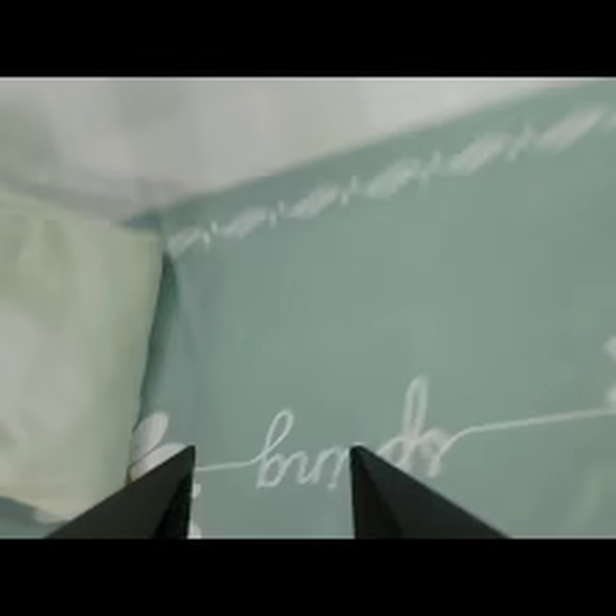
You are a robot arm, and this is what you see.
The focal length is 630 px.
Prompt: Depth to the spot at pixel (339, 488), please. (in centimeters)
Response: The depth is 31.6 cm.

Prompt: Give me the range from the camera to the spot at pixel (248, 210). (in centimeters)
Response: Roughly 31.4 cm.

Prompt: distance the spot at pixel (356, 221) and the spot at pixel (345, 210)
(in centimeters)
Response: Just about 0.8 cm.

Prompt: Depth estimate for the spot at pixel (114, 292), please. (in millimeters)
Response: It's 344 mm away.

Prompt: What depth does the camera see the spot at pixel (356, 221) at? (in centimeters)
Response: The camera is 29.5 cm from the spot at pixel (356, 221).

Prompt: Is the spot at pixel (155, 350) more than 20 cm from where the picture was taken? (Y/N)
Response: Y.

